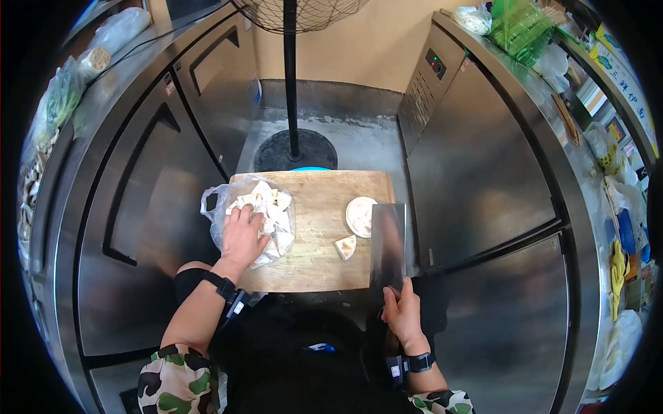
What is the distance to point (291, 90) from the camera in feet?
2.083

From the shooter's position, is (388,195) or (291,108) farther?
(291,108)

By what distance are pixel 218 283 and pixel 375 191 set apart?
18.80 inches

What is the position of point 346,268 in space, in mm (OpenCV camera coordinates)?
(16, 142, 524)

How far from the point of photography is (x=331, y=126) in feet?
3.849

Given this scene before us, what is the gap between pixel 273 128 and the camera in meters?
1.121

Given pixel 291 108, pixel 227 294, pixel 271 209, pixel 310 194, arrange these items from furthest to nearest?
pixel 291 108
pixel 310 194
pixel 271 209
pixel 227 294

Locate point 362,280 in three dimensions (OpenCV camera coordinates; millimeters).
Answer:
(56, 174, 517)

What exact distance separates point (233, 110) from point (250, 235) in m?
0.575

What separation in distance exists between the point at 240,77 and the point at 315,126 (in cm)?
55.6

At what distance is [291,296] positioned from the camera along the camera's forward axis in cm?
81.7

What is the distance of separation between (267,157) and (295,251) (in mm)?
659

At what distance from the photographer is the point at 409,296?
34.3 centimetres

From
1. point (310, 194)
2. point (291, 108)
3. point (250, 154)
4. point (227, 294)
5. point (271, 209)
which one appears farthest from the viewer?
point (250, 154)

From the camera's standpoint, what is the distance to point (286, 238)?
1.667 feet

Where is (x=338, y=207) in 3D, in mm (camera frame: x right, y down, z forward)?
(-4, -13, 581)

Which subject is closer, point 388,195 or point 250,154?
point 388,195

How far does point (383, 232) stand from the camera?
0.445m

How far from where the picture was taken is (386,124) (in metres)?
1.265

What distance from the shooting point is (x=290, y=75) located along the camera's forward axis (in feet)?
1.876

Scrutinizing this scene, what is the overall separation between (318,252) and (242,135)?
0.637m

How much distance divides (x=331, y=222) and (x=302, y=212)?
0.270ft

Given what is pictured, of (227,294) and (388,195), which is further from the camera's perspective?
(388,195)
